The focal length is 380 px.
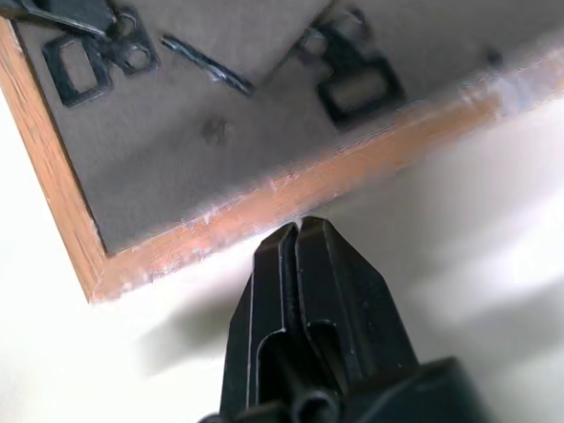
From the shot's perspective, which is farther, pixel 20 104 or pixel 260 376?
pixel 20 104

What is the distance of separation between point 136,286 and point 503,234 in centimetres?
10.8

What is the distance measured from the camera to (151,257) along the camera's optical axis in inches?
3.97

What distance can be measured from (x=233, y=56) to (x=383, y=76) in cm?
4.3

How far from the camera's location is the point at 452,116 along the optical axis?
97mm

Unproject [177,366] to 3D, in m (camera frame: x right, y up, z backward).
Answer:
(-0.034, -0.050, -0.120)

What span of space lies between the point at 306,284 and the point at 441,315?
2.26 inches

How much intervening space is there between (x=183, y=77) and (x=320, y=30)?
0.135 feet

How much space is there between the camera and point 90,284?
10.2cm

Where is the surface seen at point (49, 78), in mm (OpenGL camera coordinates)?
(-70, 40, -110)

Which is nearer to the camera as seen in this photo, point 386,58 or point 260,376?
point 260,376

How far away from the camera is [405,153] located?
0.326 feet

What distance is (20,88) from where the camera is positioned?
11.1cm

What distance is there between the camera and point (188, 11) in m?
0.110

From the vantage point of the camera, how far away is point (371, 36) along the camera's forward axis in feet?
0.346

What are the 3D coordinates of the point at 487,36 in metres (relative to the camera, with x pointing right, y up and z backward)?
(0.056, 0.047, -0.102)

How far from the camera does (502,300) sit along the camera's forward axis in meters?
0.111

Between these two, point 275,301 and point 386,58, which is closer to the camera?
point 275,301

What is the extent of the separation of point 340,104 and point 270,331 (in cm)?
6.6

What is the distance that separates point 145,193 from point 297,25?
64 mm

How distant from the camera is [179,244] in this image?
0.102 meters
